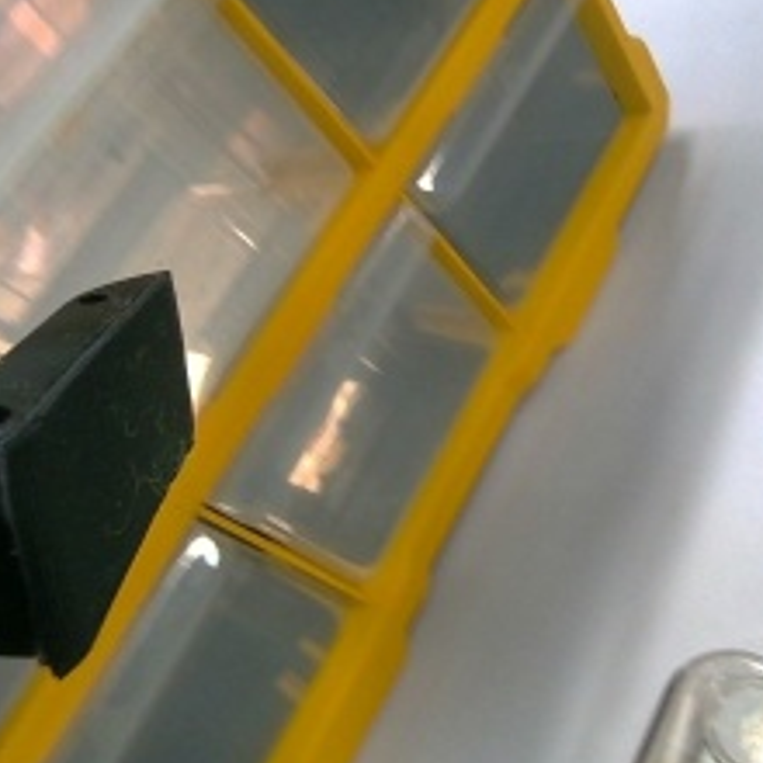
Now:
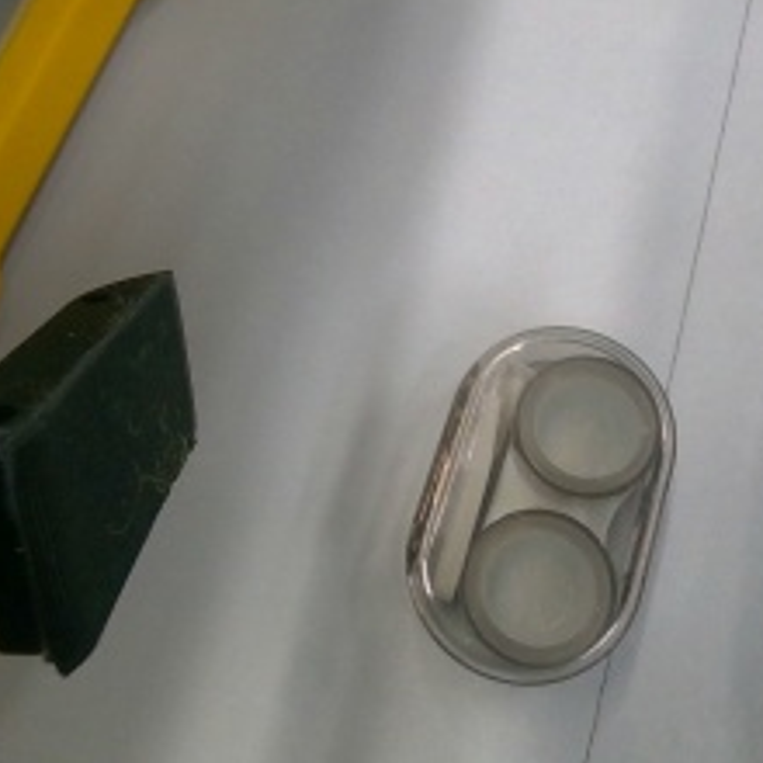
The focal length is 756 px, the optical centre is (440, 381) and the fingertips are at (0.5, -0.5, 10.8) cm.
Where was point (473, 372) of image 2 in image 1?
[676, 679]
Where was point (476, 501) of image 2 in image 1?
out of view
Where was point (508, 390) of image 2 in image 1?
[702, 698]
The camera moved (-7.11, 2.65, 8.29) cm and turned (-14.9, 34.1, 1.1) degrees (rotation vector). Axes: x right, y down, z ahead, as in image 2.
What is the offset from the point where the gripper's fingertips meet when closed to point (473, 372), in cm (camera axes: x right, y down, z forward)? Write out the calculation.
In image 1: (676, 679)
Lens distortion: small
Corrected for the turn = (676, 679) rotated by (14.9, -34.1, -1.1) degrees = (213, 463)
Disparity in x = 213 - 473 = -260 px
Pixels from centre = 213 - 440 = -227 px
Depth = (focal length * move right - pixels from centre * move ahead) / disparity = (756 * (-7.11) - (-227) * 8.29) / (-260) = (-5375.16 - (-1881.83)) / (-260) = -3493.33 / (-260) = 13.4 cm
Right of the camera = (x - centre x) * depth / focal length = (473 - 440) * 13.4 / 756 = 0.6 cm
Down from the camera = (y - centre y) * depth / focal length = (372 - 381) * 13.4 / 756 = -0.2 cm
Offset = (right, down, depth) - fingertips = (0.6, -0.2, 13.4) - (0.5, -0.5, 10.8) = (0.1, 0.3, 2.6) cm
If I closed now, would that point be between the fingertips? no
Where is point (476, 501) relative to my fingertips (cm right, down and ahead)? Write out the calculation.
In image 1: out of view, so can't triangulate
Depth ~ 13.2 cm
Right of the camera = (x - centre x) * depth / focal length = (476 - 440) * 13.2 / 756 = 0.6 cm
Down from the camera = (y - centre y) * depth / focal length = (501 - 381) * 13.2 / 756 = 2.1 cm
Offset = (right, down, depth) - fingertips = (0.6, 2.1, 13.2) - (0.5, -0.5, 10.8) = (0.1, 2.6, 2.4) cm
If I closed now, would that point be between the fingertips? no
